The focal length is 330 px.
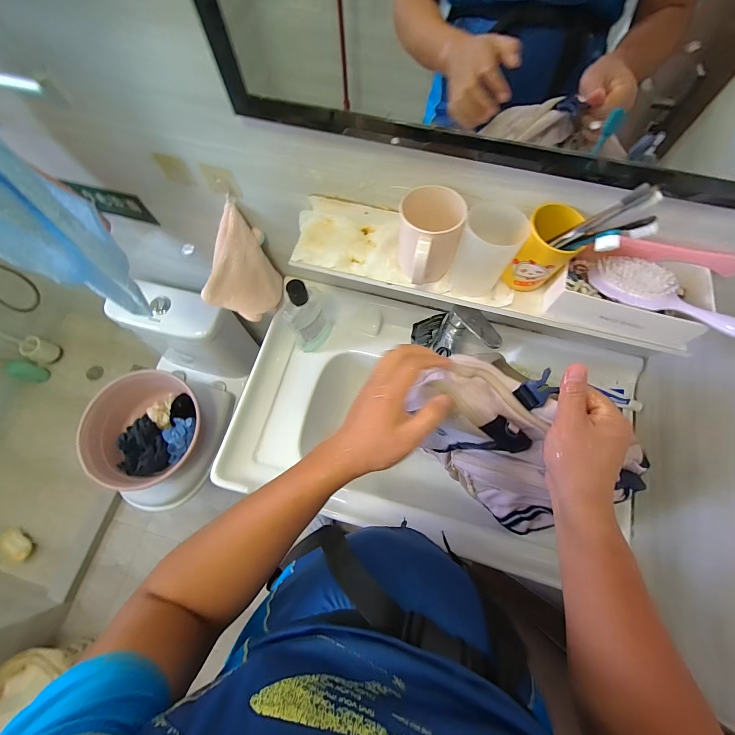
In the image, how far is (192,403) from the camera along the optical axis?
1023 mm

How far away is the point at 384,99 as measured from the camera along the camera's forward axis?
1.636 metres

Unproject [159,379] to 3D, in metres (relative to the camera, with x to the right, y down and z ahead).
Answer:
(-0.693, 0.039, 1.097)

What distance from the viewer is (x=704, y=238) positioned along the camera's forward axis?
45.0cm

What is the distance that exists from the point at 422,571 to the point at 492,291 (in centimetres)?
39.4

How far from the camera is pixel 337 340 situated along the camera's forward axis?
80.9cm

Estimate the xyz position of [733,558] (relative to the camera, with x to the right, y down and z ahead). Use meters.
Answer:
(0.492, 0.257, 0.443)

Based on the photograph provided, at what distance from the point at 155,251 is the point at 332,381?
72.3 centimetres

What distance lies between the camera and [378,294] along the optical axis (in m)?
0.761

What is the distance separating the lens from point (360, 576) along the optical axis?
1.118ft

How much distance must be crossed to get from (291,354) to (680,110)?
1.083m

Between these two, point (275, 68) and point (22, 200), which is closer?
point (22, 200)

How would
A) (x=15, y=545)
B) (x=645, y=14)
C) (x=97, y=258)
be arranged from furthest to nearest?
(x=15, y=545) → (x=645, y=14) → (x=97, y=258)

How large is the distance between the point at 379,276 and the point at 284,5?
1779mm

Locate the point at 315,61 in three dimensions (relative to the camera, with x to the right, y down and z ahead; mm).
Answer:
(-264, -1541, 1658)

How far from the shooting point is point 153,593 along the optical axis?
320 millimetres

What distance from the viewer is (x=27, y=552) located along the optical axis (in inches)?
58.07

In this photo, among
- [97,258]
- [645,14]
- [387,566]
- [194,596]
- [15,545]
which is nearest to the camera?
[194,596]

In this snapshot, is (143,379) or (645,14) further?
(143,379)

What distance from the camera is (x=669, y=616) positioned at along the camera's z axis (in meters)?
0.506

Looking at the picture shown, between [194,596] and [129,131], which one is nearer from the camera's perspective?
[194,596]

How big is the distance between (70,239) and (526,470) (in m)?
0.668

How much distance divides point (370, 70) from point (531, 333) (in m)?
1.596
